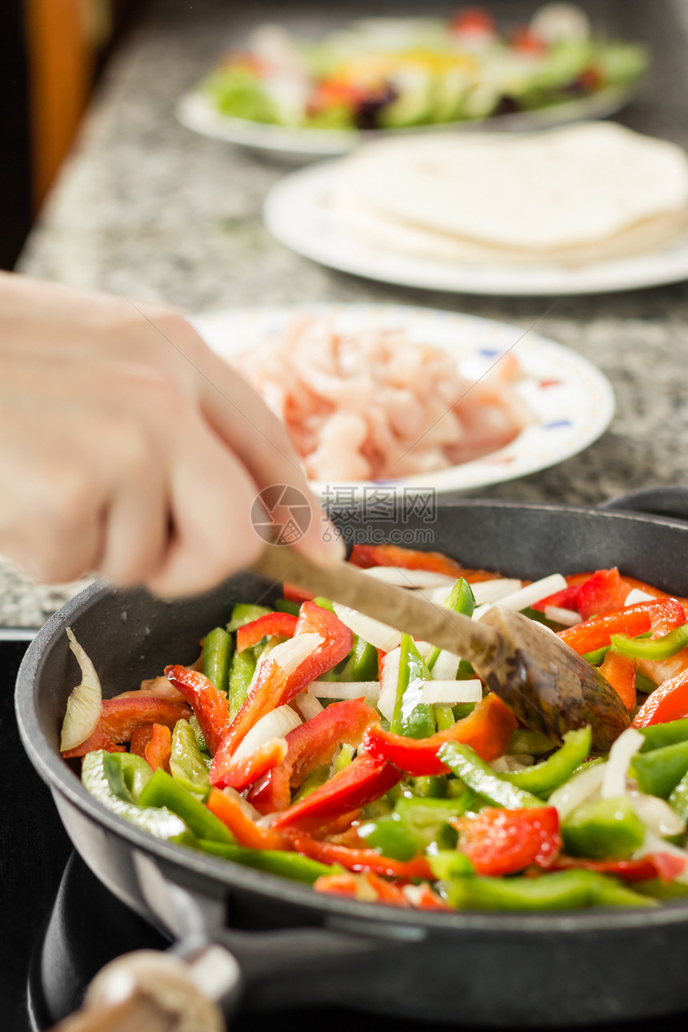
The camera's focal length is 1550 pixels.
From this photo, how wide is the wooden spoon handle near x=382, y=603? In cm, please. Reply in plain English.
1.2 cm, roughly.
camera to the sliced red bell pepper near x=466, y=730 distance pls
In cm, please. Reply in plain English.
Its depth is about 56.3 cm.
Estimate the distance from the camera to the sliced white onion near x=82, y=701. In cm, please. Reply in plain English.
Estimated at 56.6 cm.
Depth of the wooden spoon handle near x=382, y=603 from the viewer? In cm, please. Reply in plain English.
I'd estimate 51.5 cm.
